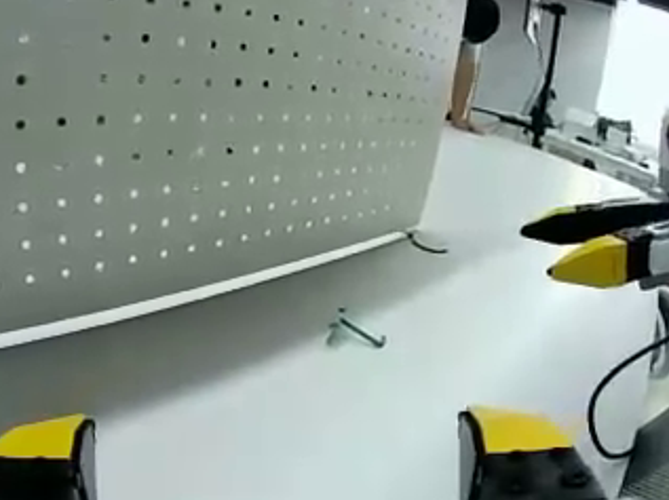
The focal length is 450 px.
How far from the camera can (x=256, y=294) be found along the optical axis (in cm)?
39.4

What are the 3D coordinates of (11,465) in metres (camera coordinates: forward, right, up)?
(0.067, -0.065, -0.047)

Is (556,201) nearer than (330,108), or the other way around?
(330,108)

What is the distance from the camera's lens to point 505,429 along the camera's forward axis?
10.1cm

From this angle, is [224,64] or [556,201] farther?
[556,201]

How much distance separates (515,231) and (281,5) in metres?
0.554

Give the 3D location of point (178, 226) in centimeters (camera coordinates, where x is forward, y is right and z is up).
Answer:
(31.7, -11.6, 1.6)

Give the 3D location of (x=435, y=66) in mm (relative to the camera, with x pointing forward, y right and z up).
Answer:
(480, 123, 209)

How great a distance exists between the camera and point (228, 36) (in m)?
0.276

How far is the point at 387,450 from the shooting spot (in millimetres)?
259

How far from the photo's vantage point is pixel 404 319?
0.404 metres

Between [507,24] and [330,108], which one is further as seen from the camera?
[507,24]

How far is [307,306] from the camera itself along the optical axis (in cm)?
39.3

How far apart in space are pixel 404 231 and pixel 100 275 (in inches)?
15.56

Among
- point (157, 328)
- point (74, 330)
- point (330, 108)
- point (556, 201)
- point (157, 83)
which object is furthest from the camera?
point (556, 201)

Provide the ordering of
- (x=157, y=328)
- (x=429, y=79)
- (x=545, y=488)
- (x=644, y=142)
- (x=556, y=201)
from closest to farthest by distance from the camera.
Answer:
1. (x=545, y=488)
2. (x=157, y=328)
3. (x=429, y=79)
4. (x=556, y=201)
5. (x=644, y=142)

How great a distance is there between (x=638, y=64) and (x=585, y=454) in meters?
5.746

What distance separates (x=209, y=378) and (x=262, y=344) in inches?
2.20

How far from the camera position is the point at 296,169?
38.4cm

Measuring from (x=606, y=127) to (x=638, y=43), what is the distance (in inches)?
79.77

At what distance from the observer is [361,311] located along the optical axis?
1.327ft

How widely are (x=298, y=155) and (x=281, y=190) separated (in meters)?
0.034

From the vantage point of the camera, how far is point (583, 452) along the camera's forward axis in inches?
10.72
